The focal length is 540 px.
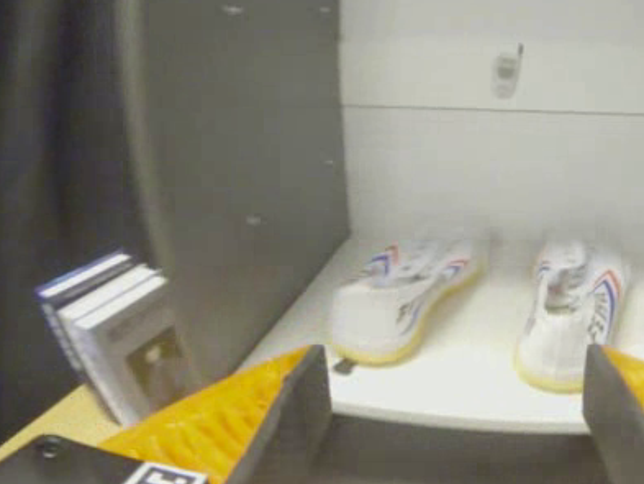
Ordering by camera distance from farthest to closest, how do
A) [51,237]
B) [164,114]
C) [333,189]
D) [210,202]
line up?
[51,237]
[333,189]
[210,202]
[164,114]

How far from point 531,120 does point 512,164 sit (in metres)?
0.056

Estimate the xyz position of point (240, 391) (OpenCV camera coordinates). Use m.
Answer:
(-0.023, 0.044, 0.134)

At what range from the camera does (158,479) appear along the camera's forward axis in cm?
8.7

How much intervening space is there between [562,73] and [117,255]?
0.619m

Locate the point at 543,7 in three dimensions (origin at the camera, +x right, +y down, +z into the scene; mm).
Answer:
(199, -249, 422)

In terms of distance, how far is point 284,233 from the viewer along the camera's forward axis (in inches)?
17.48

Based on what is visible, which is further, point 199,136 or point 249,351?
point 249,351

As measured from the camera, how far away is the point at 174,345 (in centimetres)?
69.9

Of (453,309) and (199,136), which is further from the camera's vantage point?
(453,309)

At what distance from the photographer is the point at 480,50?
0.464 meters

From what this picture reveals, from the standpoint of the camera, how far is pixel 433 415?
319 millimetres

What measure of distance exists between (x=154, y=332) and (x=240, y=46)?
0.459 metres

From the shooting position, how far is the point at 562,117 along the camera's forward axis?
18.18 inches

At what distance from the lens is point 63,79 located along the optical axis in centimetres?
78.2

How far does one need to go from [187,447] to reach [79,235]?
87.0cm

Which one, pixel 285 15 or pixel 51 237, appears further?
pixel 51 237

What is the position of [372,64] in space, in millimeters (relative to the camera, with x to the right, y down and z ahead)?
(46, -202, 510)

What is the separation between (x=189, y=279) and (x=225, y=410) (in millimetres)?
213

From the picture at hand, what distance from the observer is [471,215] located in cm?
54.6

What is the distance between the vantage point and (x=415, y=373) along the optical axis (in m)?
0.358

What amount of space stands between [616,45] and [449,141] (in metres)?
0.200

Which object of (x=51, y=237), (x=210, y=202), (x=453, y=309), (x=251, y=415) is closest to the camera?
(x=251, y=415)
